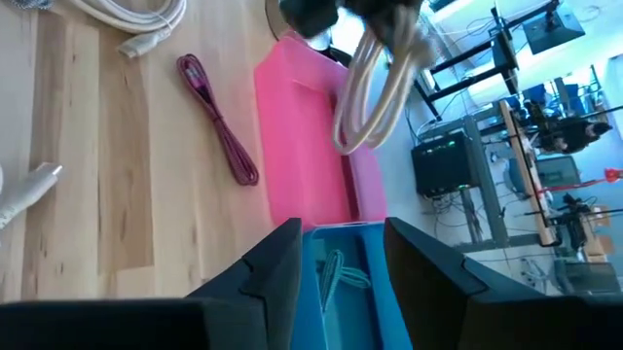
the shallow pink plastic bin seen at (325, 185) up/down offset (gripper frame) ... down by 135 millimetres
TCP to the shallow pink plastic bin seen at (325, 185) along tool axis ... 367 millimetres
